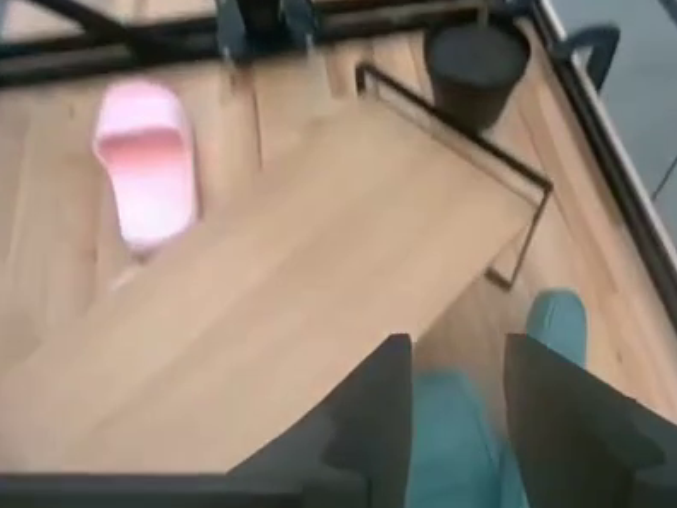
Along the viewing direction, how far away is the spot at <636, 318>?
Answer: 53 cm
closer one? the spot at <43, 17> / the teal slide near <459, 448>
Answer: The teal slide near <459, 448>
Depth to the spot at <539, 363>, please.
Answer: 9 cm
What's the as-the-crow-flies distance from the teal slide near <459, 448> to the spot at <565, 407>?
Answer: 38 cm
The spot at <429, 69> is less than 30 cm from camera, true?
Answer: No
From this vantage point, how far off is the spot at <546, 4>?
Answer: 73 cm
